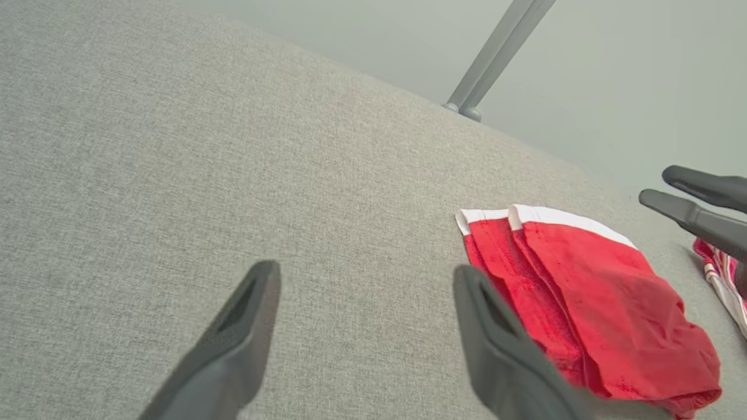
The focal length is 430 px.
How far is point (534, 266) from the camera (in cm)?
29.8
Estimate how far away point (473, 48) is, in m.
0.691
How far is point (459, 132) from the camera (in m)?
0.442
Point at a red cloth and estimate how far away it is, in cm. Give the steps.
Position in the image: (601, 311)
Edges: (516, 206), (687, 418)
Apparent span = √((687 − 516)² + (418 − 206)²) = 272 px
Actual span ≈ 19.4 cm
Depth = focal length × actual span ÷ apparent span = 430 × 19.4 ÷ 272 = 30.7 cm
